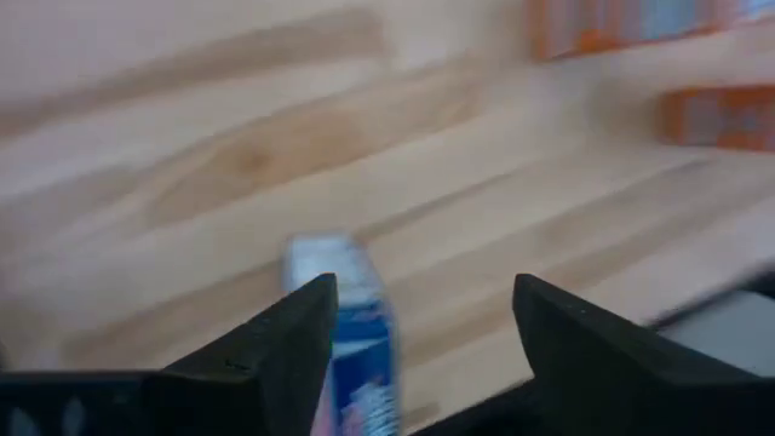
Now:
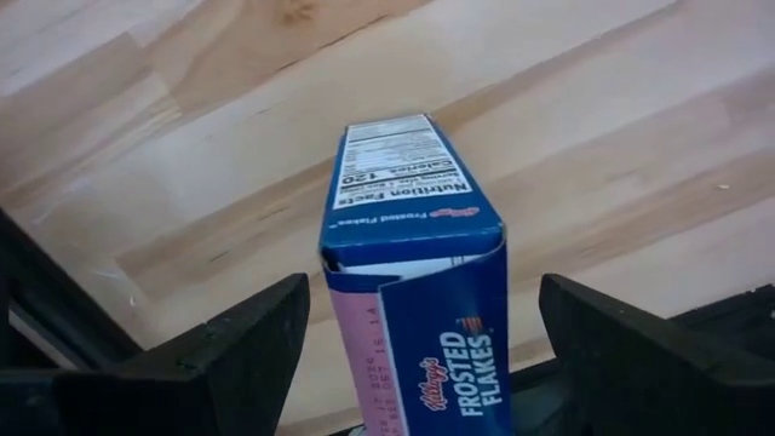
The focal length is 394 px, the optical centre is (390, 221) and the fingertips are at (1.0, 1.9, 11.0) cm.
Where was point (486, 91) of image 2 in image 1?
[390, 218]
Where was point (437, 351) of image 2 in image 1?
[356, 401]
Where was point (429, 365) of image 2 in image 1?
[351, 408]
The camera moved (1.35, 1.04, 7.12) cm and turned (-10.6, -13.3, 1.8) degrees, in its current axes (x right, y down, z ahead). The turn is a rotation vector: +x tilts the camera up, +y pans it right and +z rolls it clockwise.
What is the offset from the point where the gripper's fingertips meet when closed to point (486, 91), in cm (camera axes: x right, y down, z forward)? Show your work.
Same point in image 1: (390, 218)
Lens distortion: small
With the camera's turn undone = (390, 218) rotated by (10.6, 13.3, -1.8) degrees = (483, 141)
Shift in y = 141 - 91 = 50 px
Pixels from centre = 141 - 221 = -80 px
Depth = (focal length * move down - pixels from centre * move ahead) / shift = (394 * 1.04 - (-80) * 7.12) / 50 = (409.76 - (-569.6)) / 50 = 979.36 / 50 = 19.6 cm
Right of the camera = (x - centre x) * depth / focal length = (486 - 390) * 19.6 / 394 = 4.8 cm
Down from the camera = (y - centre y) * depth / focal length = (91 - 221) * 19.6 / 394 = -6.5 cm
From the fingertips = (right, down, depth) - fingertips = (4.8, -6.5, 19.6) - (1.0, 1.9, 11.0) = (3.8, -8.4, 8.6) cm
Would closing now pinch that exact spot? no
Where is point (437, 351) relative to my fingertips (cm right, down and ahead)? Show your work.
Same point in image 1: (356, 401)
Lens distortion: small
With the camera's turn undone = (356, 401) rotated by (10.6, 13.3, -1.8) degrees = (452, 319)
Shift in y = 319 - 351 = -32 px
Pixels from centre = 319 - 221 = 98 px
Depth = (focal length * move down - pixels from centre * move ahead) / shift = (394 * 1.04 - 98 * 7.12) / (-32) = (409.76 - 697.76) / (-32) = -288 / (-32) = 9.0 cm
Right of the camera = (x - centre x) * depth / focal length = (437 - 390) * 9.0 / 394 = 1.1 cm
Down from the camera = (y - centre y) * depth / focal length = (351 - 221) * 9.0 / 394 = 3.0 cm
From the fingertips = (right, down, depth) - fingertips = (1.1, 3.0, 9.0) - (1.0, 1.9, 11.0) = (0.1, 1.1, -2.0) cm
Would closing now pinch that exact spot? yes
